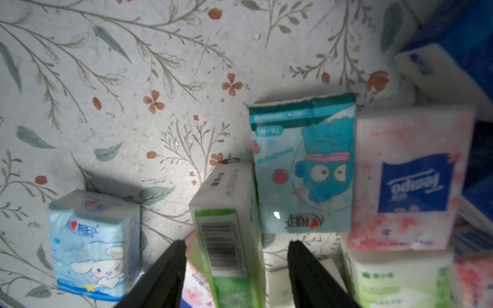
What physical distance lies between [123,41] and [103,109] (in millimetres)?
47

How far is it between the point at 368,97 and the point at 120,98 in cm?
16.7

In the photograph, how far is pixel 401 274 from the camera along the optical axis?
0.339ft

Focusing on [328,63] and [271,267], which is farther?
[271,267]

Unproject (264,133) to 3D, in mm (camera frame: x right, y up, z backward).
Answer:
(14, 9, -93)

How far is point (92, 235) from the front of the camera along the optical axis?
0.383 ft

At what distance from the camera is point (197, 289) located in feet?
0.392

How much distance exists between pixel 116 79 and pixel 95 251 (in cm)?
11.3

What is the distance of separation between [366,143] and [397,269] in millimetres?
76

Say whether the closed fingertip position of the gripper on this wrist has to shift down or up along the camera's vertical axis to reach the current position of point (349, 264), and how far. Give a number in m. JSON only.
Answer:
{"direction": "down", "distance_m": 0.022}

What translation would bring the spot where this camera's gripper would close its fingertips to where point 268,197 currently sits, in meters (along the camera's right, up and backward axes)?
(0.017, 0.025, -0.008)

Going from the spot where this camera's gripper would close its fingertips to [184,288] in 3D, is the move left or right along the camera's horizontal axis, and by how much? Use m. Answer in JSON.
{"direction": "left", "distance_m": 0.038}

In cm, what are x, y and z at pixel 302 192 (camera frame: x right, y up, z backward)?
(3.6, -2.2, -9.8)

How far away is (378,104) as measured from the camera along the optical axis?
109 mm

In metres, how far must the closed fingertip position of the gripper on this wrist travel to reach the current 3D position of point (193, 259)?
0.045

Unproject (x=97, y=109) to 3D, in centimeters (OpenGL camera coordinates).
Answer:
(-10.4, 2.8, -12.6)

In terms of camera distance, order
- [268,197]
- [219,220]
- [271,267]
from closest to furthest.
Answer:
[219,220]
[268,197]
[271,267]

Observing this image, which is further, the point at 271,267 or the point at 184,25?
the point at 271,267

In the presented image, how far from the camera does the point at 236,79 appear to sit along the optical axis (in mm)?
113

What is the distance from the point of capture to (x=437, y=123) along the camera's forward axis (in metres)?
0.081

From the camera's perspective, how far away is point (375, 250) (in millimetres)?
105

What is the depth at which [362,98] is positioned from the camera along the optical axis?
10.9 cm

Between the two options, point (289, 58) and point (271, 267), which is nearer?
point (289, 58)

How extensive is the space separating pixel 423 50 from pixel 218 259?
0.446ft

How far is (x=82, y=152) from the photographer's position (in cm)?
13.6

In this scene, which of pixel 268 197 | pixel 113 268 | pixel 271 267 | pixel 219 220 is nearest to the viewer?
pixel 219 220

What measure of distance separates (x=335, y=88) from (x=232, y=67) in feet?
0.219
